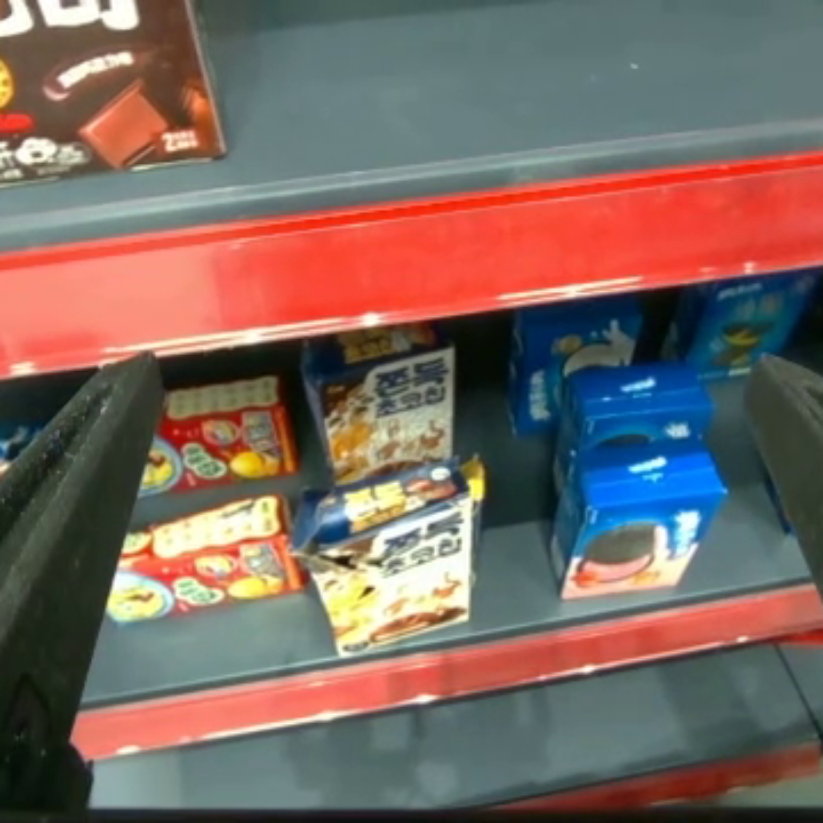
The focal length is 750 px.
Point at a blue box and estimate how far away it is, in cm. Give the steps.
Location: (570, 334)
Edge pixels: (509, 374), (632, 357)
Apparent size = sqrt((632 - 509)^2 + (374 - 357)^2) = 124 px
Real size: about 9.8 cm
Distance from the camera = focal length * real size / apparent size = 750 * 9.8 / 124 = 59.3 cm
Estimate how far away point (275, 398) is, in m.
0.580
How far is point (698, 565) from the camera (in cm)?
56.1
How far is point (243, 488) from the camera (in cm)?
62.2
